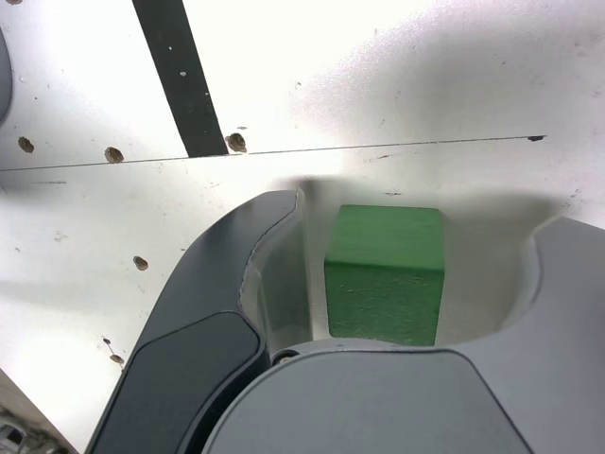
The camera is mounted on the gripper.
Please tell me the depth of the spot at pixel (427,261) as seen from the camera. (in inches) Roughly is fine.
5 inches
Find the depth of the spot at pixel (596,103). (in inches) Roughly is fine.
5 inches
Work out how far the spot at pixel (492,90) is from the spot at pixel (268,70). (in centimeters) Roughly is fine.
8 centimeters
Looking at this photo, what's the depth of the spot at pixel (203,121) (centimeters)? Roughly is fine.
15 centimeters
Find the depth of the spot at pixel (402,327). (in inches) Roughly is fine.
5 inches
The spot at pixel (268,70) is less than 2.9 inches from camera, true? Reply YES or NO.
NO
